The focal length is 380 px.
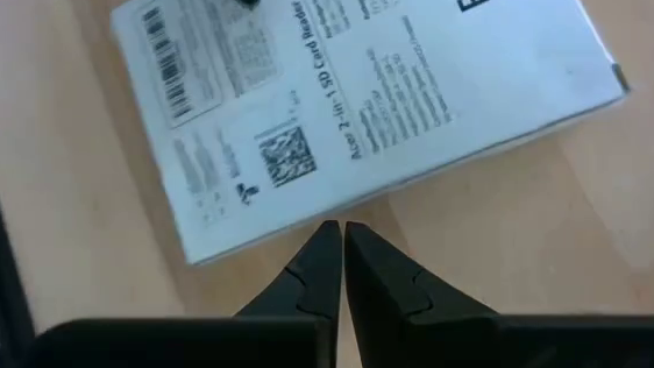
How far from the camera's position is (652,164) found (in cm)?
9.6

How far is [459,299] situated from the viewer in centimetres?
6.5

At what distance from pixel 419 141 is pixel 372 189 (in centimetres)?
1.6

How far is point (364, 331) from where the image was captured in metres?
0.087

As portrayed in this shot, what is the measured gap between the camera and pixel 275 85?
0.338 ft

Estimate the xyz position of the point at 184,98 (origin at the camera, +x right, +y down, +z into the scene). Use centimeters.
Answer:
(-4.2, -2.5, 10.9)

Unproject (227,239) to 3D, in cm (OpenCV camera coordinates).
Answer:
(-2.7, 1.5, 10.3)

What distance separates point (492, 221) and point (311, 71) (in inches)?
2.51

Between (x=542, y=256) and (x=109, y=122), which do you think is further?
(x=109, y=122)

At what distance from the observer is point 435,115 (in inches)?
3.67

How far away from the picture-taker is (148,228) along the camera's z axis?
13.1 centimetres

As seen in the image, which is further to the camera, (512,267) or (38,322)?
(38,322)

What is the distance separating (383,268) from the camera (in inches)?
3.05

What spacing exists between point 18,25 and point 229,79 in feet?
0.371

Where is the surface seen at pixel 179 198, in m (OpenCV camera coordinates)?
(-0.043, 0.004, 0.108)

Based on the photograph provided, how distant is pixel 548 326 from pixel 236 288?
102 millimetres

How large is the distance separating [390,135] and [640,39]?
0.221ft

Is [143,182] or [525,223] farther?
[143,182]

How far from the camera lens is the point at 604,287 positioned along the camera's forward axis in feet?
0.322

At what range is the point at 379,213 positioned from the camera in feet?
0.368

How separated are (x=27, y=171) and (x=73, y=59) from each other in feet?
0.159
